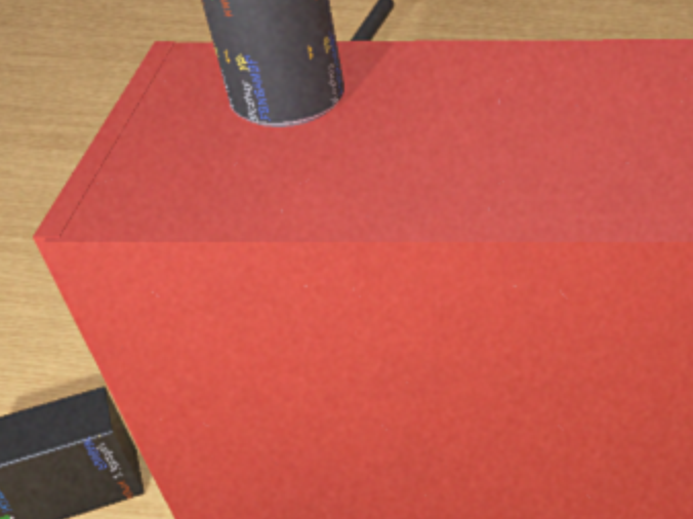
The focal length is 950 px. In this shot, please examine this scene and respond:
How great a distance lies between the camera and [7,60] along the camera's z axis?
1430 mm

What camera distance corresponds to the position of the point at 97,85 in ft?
4.420

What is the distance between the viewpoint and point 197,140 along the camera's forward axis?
0.564 metres

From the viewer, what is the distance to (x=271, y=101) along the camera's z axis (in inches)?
21.65

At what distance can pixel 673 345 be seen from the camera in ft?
1.572
